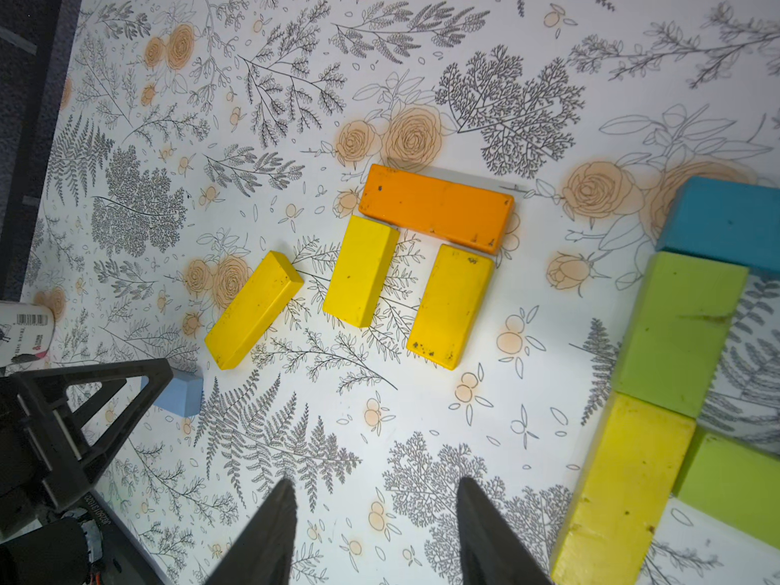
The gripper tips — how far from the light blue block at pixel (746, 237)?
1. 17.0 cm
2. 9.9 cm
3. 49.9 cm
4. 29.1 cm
1.

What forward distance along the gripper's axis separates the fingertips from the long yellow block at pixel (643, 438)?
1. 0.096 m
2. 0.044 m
2.

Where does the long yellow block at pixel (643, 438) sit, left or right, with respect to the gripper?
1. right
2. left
1.

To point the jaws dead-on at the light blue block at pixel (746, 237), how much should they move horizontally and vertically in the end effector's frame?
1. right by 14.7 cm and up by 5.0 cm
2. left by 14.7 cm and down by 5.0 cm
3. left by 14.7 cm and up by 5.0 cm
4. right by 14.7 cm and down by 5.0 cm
1.

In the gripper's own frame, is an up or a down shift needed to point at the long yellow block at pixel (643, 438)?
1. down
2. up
1.

